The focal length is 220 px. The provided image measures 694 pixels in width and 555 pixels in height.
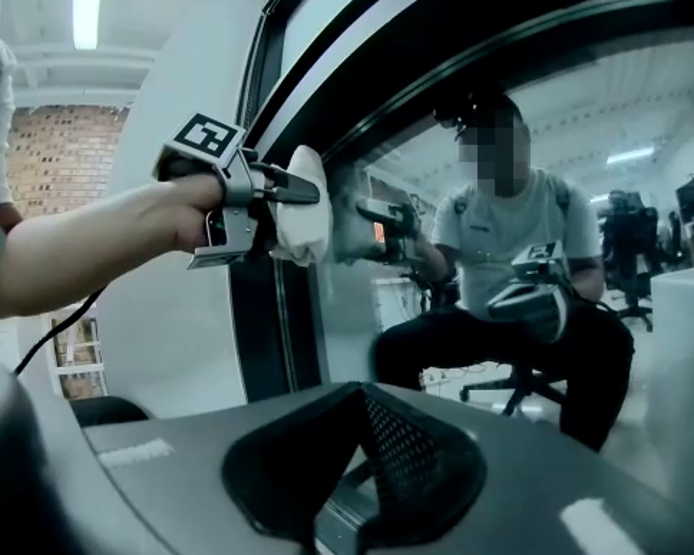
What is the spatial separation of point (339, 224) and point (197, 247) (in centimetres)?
20.5

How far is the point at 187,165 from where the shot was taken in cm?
17.5

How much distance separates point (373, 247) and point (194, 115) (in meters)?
0.297

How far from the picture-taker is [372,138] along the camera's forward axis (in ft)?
1.052

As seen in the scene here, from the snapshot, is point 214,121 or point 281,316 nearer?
point 214,121

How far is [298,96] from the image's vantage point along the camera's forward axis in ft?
0.815

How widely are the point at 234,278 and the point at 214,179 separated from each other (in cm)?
30.2

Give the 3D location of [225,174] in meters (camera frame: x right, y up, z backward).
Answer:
(-0.118, 0.099, -0.186)

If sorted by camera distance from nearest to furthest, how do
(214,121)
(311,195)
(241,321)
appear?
(214,121) → (311,195) → (241,321)

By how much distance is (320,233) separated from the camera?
0.283 metres

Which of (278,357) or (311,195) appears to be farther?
(278,357)

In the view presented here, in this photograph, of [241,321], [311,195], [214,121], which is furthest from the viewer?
[241,321]

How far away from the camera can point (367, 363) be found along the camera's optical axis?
695mm

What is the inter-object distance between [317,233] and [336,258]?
76mm

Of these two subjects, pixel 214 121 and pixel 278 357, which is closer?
pixel 214 121

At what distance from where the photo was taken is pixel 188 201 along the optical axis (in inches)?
6.84

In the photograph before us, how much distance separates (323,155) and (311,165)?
0.091 meters

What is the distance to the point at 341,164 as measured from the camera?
1.267 ft

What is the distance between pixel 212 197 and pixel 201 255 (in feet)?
0.186

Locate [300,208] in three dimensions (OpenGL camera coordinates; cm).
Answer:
(-6.2, 9.0, -27.5)

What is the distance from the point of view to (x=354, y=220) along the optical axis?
0.338 metres

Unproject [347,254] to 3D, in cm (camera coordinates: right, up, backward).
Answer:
(0.1, 3.7, -34.4)

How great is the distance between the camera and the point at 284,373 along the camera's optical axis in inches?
18.79
